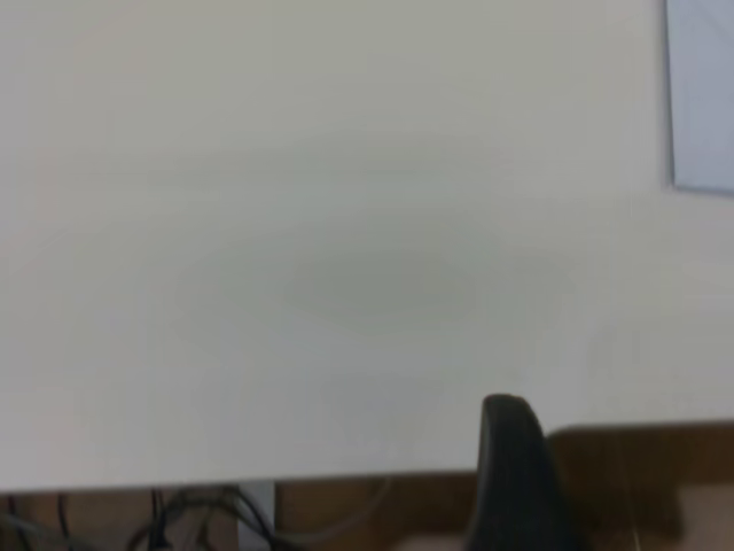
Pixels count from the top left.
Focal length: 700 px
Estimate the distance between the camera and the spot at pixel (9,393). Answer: Approx. 47.1 cm
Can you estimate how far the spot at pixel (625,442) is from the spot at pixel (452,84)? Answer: Approx. 98.3 cm
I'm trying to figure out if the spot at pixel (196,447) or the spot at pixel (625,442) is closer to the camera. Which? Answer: The spot at pixel (196,447)
